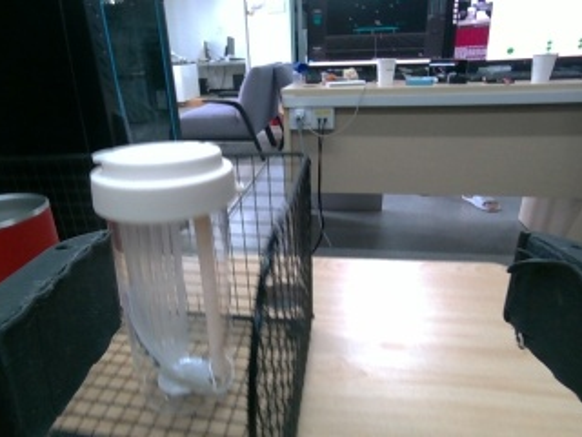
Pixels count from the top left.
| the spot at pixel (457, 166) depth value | 1.54 m |
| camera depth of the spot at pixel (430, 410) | 0.28 m |
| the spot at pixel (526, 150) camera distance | 1.48 m |
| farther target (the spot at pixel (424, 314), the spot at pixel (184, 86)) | the spot at pixel (184, 86) |
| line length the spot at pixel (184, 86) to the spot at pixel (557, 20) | 3.90 m |
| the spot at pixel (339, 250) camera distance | 1.86 m |
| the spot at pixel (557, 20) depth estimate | 1.56 m |
